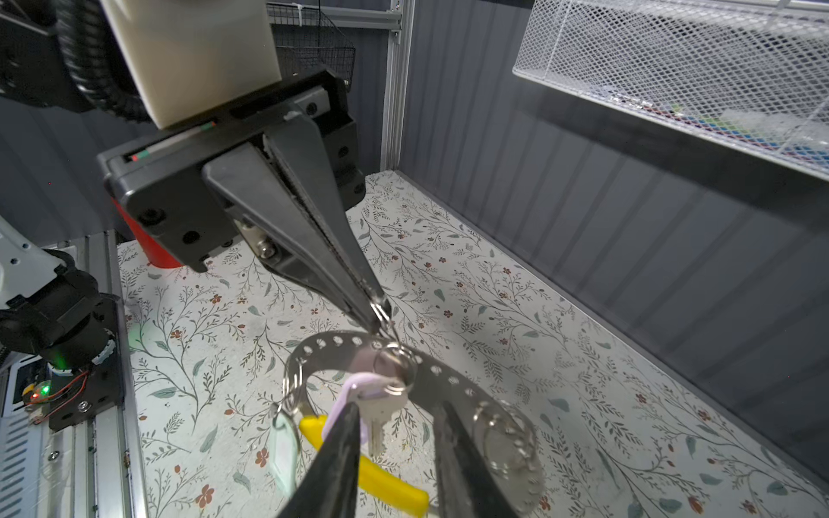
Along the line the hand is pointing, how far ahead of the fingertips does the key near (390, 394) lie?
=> Something like 15 mm.
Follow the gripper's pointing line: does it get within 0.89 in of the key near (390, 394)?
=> Yes.
